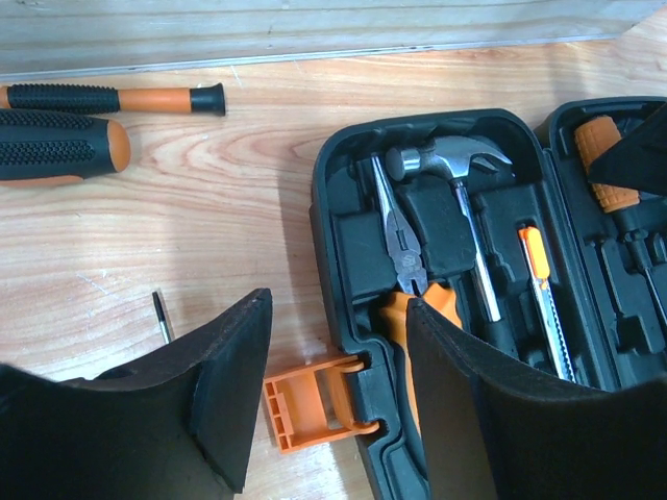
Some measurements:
Of point x=639, y=74 and point x=389, y=147, the camera is farther from point x=639, y=74.
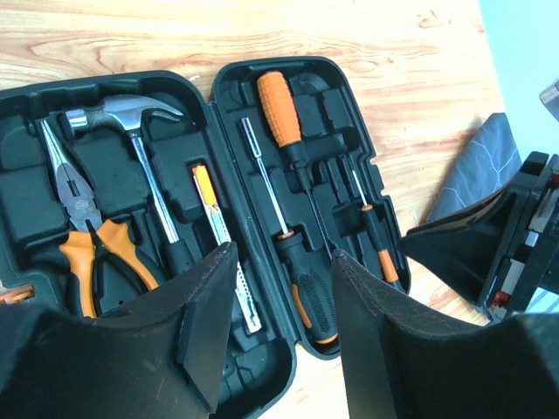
Of point x=275, y=140 and point x=167, y=270, the camera is farther from point x=275, y=140.
